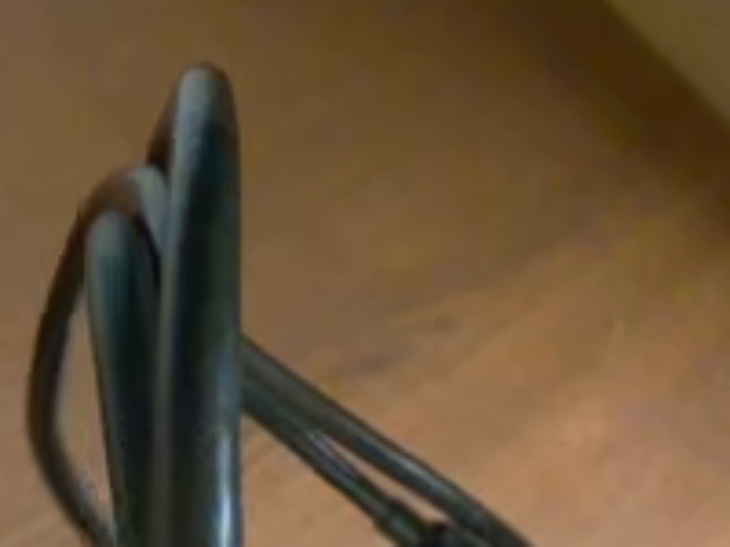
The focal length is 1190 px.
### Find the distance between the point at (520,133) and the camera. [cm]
About 76.5 cm.

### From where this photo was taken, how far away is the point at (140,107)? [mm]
About 608 mm.

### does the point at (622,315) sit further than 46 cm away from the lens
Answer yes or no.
Yes.

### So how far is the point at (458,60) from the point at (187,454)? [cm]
About 71.4 cm.

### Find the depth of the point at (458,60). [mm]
About 779 mm.

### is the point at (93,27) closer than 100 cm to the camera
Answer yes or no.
Yes.

